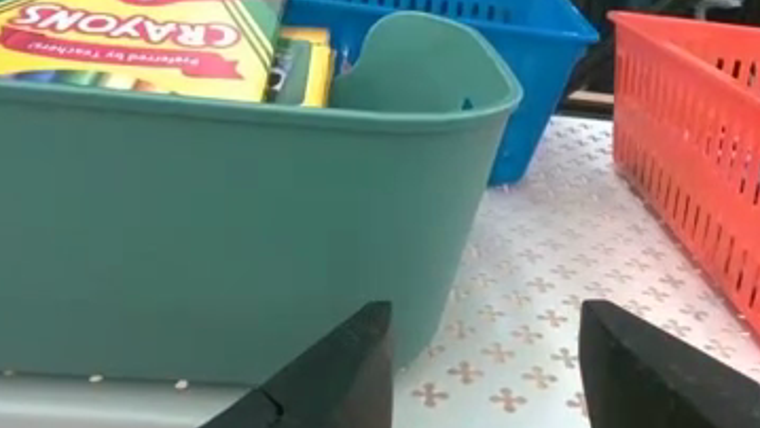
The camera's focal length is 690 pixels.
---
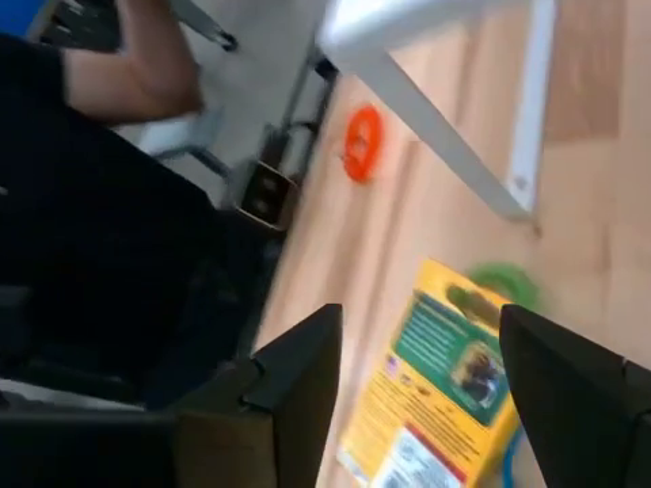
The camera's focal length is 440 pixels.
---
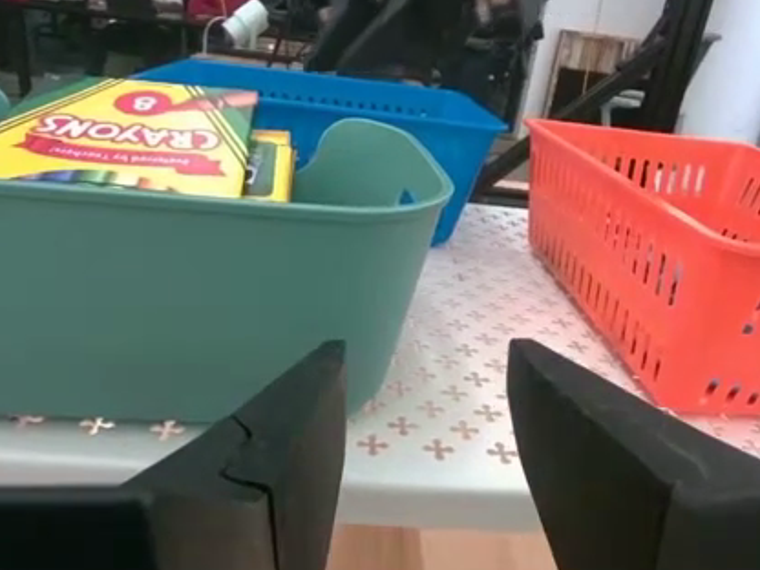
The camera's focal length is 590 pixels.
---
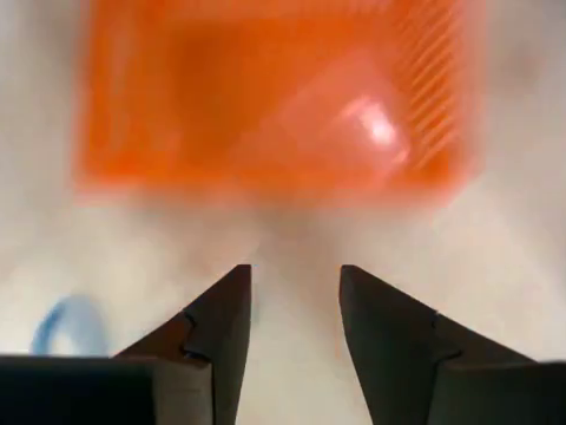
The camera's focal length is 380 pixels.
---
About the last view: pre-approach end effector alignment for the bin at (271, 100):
0.4 centimeters to the left / 4.0 centimeters up
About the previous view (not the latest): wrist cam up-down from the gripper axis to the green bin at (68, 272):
0.8 centimeters up
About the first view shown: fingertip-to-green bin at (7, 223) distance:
9.1 centimeters
